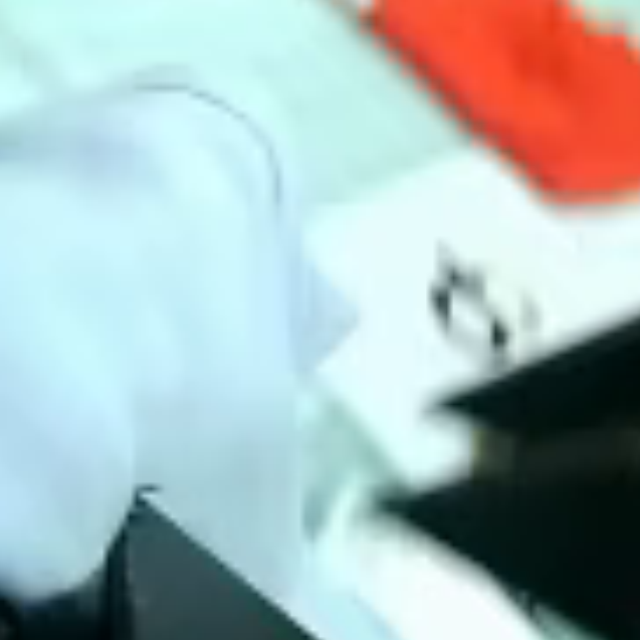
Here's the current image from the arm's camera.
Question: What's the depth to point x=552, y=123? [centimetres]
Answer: It's 126.7 cm away.

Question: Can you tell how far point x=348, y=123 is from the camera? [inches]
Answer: 44.2 in or so.

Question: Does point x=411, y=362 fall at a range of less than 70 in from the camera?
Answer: Yes.

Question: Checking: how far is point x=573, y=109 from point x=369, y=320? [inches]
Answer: Close to 15.0 in.

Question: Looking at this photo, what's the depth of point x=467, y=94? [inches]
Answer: It's roughly 48.0 in from the lens.

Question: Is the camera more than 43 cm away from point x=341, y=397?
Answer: Yes.

